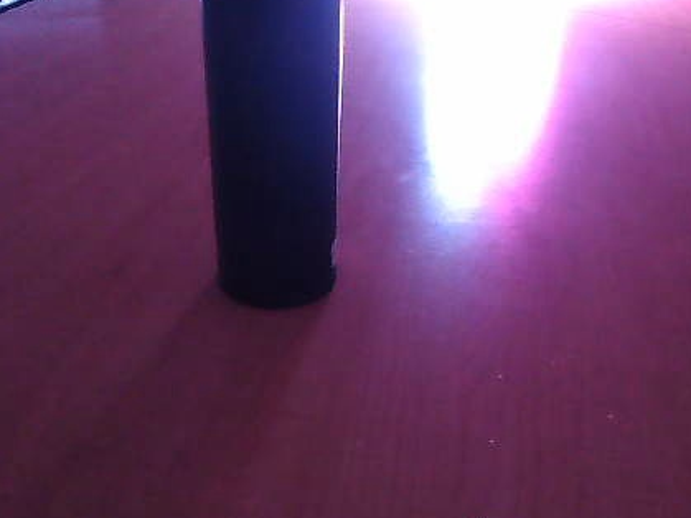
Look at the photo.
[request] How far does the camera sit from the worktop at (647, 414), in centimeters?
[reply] Around 30 centimeters.
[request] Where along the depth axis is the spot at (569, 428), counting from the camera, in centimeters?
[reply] Roughly 29 centimeters.
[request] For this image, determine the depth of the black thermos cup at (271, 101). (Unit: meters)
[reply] Roughly 0.32 meters from the viewpoint.
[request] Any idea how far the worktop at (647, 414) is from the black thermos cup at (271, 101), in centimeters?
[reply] 20 centimeters
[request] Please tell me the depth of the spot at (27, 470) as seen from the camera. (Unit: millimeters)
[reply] The camera is 281 millimeters from the spot at (27, 470).
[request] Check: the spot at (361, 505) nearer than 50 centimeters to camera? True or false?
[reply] True
